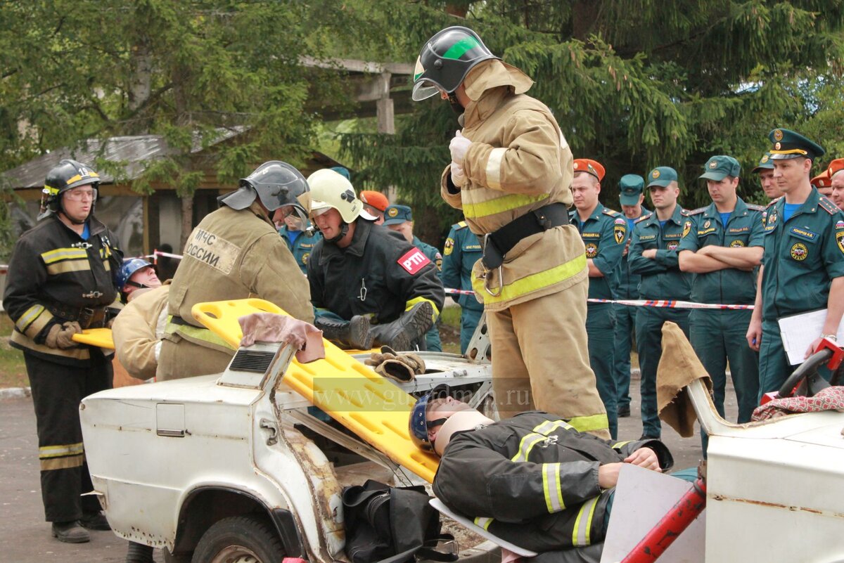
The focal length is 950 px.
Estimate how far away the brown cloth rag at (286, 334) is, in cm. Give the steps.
Edges: (239, 323), (324, 347)
Actual size ≈ 33.4 cm
Size in pixels = √((324 − 239)² + (347 − 323)²) = 88 px
Distance = focal length × actual size / size in pixels = 950 × 33.4 / 88 = 360.6 cm
